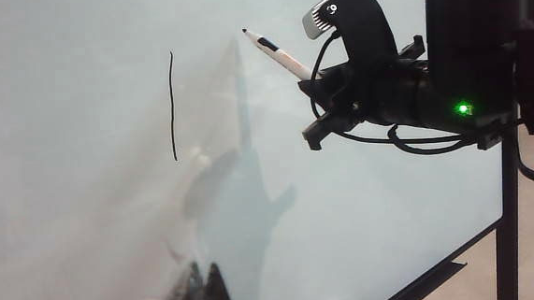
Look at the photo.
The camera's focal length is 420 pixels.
What's the sideways correction so the jaws line up with the whiteboard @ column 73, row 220? Roughly is fine.
Answer: 0.18 m left
Give the along-axis distance from the fingertip plane to the slim white plastic marker pen. Roughly is fine.
Answer: approximately 0.37 m
Compute the lateral displacement of the slim white plastic marker pen from the center of the fingertips. Roughly is fine.
Answer: 0.06 m right
Along the direction of approach, how far does the whiteboard lie ahead of the tips? Roughly is fine.
Answer: approximately 0.28 m
